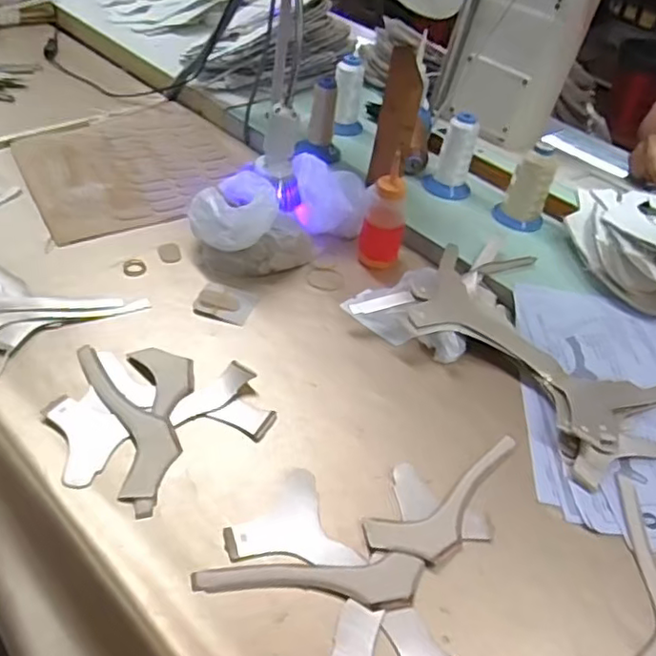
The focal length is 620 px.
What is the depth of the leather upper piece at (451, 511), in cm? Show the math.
Endpoints: (363, 534), (515, 444)
Physical size: about 15.6 cm
Apparent size = sqrt((515 - 363)^2 + (534 - 444)^2) = 177 px
Distance from the camera = focal length * physical size / apparent size = 620 * 15.6 / 177 = 54.6 cm
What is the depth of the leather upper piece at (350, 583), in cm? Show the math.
Endpoints: (191, 587), (424, 568)
Physical size: about 18.1 cm
Apparent size = sqrt((424 - 191)^2 + (587 - 568)^2) = 234 px
Distance from the camera = focal length * physical size / apparent size = 620 * 18.1 / 234 = 48.0 cm
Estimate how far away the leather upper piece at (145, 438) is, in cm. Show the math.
Endpoints: (91, 347), (141, 519)
Physical size: about 16.8 cm
Apparent size = sqrt((141 - 91)^2 + (519 - 347)^2) = 179 px
Distance from the camera = focal length * physical size / apparent size = 620 * 16.8 / 179 = 58.2 cm
